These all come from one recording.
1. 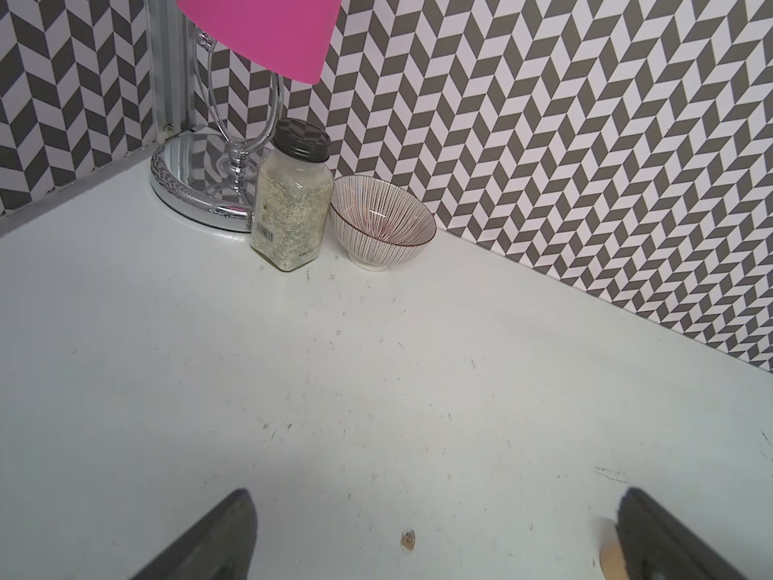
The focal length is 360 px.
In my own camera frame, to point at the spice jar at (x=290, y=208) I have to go up.
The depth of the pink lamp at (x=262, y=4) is 0.191m.
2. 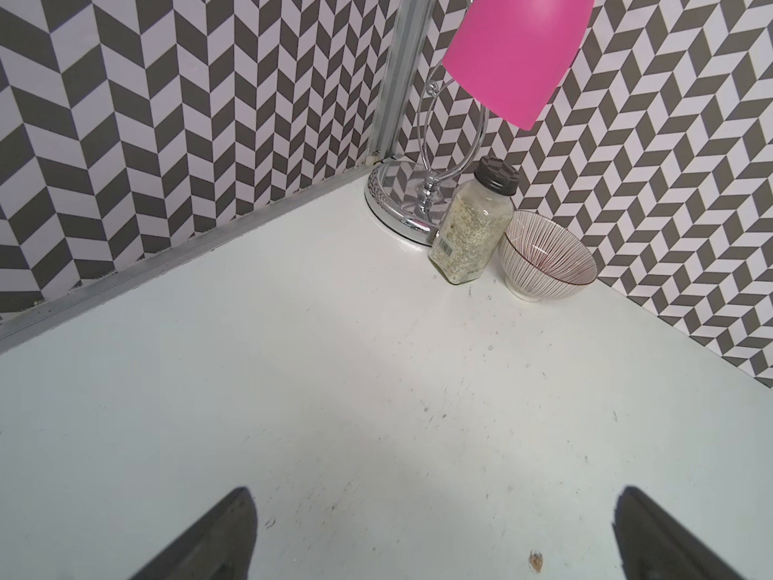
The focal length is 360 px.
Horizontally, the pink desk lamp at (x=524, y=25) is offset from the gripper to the right.
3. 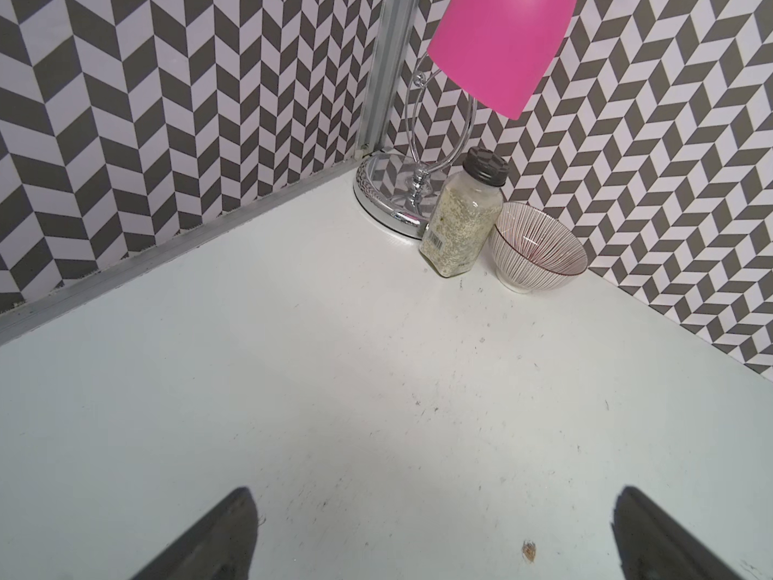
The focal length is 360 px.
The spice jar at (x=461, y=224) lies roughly 0.280m from the fingertips.
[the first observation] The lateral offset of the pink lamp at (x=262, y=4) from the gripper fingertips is 0.084m left.
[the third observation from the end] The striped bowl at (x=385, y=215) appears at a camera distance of 0.421m.
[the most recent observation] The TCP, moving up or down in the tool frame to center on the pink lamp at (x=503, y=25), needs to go 0.128m up.
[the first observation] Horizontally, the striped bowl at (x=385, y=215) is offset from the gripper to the left.
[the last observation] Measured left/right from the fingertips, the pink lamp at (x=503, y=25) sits 0.050m right.
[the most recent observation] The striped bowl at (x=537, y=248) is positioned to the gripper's right.
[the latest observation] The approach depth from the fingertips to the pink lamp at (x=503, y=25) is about 0.212m.
